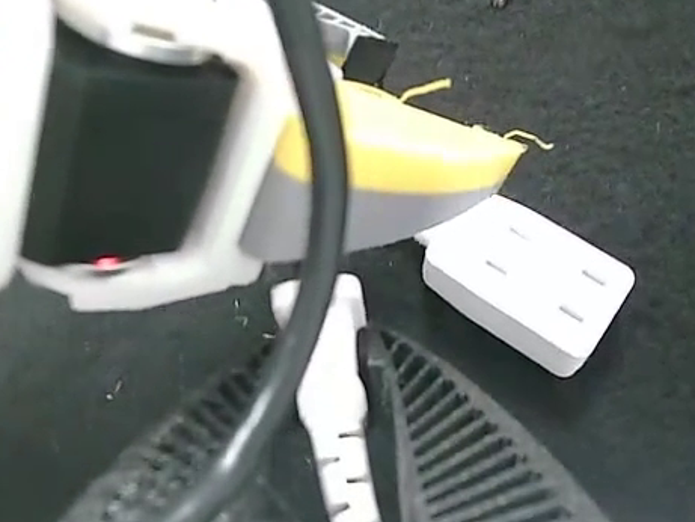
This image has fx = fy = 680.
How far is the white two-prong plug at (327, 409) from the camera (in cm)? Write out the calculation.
True size ~ 1.1 cm
Opposite edges: (299, 412), (367, 407)
Apparent size = sqrt((367 - 299)**2 + (412 - 407)**2) = 68 px
Depth = focal length * true size / apparent size = 680 * 1.1 / 68 = 11.0 cm
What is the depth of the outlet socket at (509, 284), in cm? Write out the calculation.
True size ~ 3.3 cm
Opposite edges: (482, 327), (550, 220)
Apparent size = sqrt((550 - 482)**2 + (327 - 220)**2) = 127 px
Depth = focal length * true size / apparent size = 680 * 3.3 / 127 = 17.7 cm
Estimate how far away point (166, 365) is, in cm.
18.4
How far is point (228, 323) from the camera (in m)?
0.189
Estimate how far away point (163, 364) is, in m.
0.184
